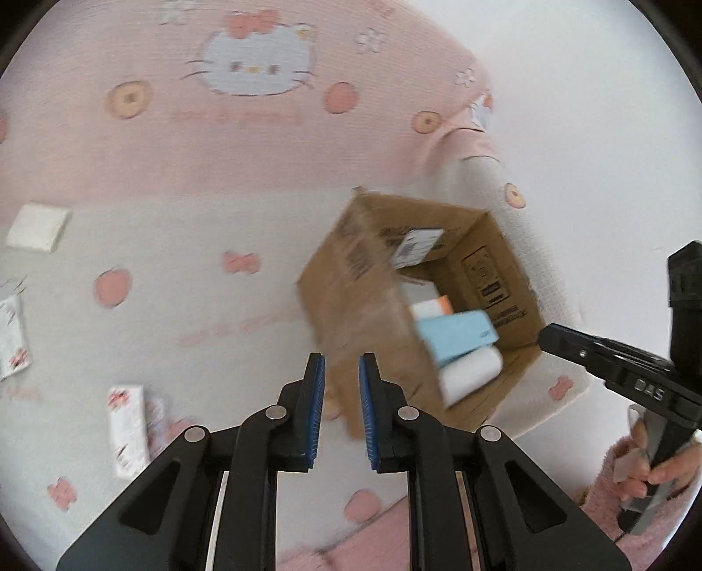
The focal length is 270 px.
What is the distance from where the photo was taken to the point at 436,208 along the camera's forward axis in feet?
1.09

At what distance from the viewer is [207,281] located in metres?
0.33

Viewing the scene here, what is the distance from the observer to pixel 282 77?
31.4cm

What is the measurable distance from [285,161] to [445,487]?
497 millimetres

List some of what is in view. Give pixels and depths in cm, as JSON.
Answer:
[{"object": "brown cardboard box", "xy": [504, 281], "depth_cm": 39.9}]

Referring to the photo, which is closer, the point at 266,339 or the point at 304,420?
the point at 304,420

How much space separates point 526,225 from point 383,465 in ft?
1.65

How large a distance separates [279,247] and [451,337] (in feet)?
0.93

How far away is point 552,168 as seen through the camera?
1.361ft

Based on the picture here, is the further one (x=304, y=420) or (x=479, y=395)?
(x=479, y=395)

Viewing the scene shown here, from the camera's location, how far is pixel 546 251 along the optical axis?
1.282 ft

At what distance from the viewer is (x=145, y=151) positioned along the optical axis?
0.29m

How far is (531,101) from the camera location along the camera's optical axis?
39.4cm

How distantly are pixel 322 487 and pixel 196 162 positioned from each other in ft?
1.68

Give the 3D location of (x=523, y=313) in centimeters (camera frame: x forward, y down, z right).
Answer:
(37.5, 3.4, 29.1)

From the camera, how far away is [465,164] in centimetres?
46.6

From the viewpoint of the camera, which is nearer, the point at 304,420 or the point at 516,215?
the point at 304,420

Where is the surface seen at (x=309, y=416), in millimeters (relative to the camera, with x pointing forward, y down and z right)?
(76, 38, -11)
